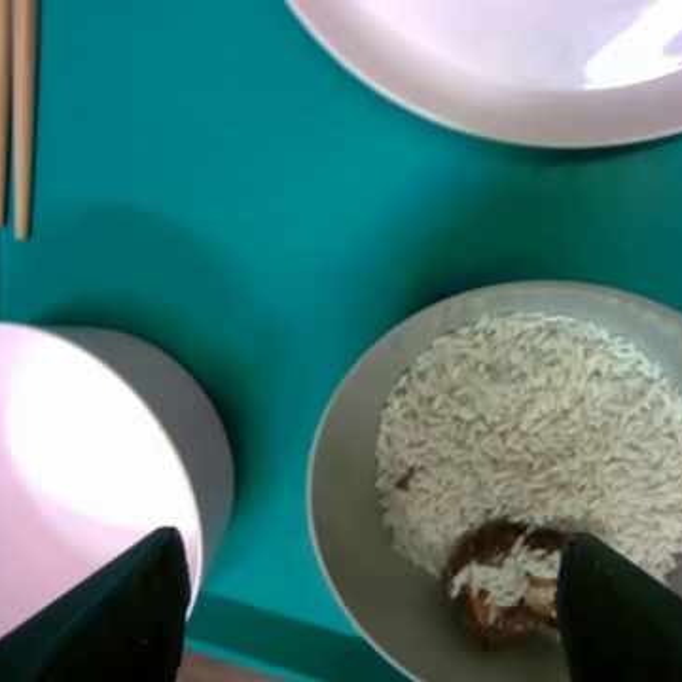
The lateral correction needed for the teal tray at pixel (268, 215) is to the left.
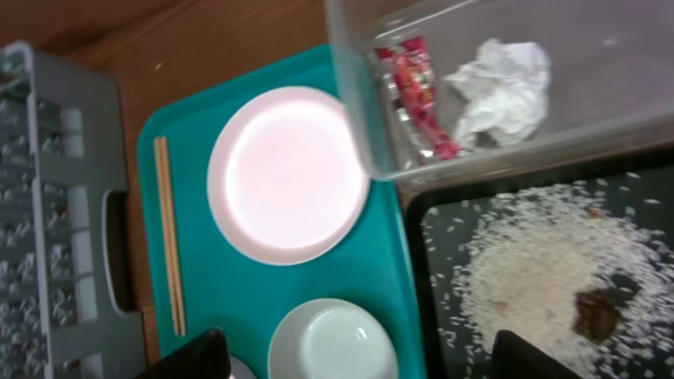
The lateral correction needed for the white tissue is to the right.
